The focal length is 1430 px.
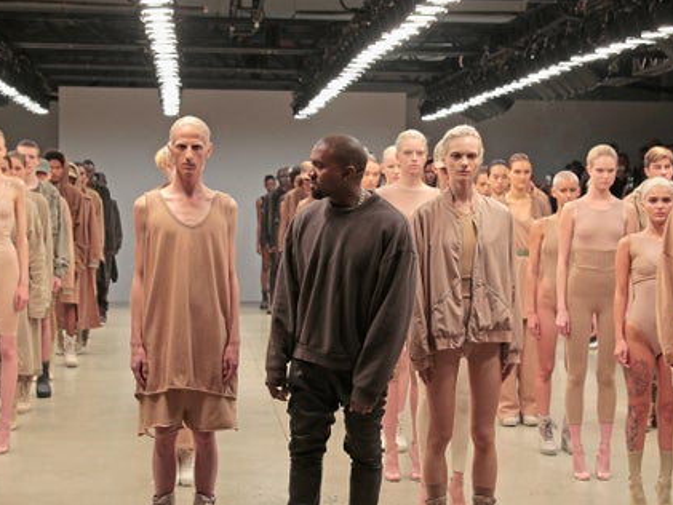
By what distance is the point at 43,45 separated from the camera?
19.8 m

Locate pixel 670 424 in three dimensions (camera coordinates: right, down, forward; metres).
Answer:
(1.58, 0.81, 6.71)

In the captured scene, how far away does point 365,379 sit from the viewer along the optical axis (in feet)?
16.7

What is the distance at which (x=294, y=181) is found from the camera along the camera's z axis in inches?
552

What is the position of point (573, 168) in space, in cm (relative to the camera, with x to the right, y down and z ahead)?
(360, -128, 2170)

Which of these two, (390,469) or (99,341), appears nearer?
(390,469)

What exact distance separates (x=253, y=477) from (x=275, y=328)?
7.70 ft

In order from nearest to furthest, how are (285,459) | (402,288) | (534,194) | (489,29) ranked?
(402,288)
(285,459)
(534,194)
(489,29)

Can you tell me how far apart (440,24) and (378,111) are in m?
3.98

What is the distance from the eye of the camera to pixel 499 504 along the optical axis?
6.82 metres

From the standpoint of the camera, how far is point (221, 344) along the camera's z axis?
553cm

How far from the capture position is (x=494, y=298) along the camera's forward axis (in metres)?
5.62

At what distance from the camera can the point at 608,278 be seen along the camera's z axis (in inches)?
291

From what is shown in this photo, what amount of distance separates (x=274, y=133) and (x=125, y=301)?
3428 millimetres

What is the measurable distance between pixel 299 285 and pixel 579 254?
258 centimetres

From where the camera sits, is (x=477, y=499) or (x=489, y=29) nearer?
(x=477, y=499)

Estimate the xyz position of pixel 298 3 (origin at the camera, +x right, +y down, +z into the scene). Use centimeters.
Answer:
(-49, -321, 1853)

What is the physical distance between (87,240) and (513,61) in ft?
21.5

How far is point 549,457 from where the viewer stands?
805 centimetres

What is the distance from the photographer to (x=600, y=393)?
733cm

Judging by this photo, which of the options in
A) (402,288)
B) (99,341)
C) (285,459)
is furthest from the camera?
(99,341)

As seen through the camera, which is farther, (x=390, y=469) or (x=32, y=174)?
(x=32, y=174)

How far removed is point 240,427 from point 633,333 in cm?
330
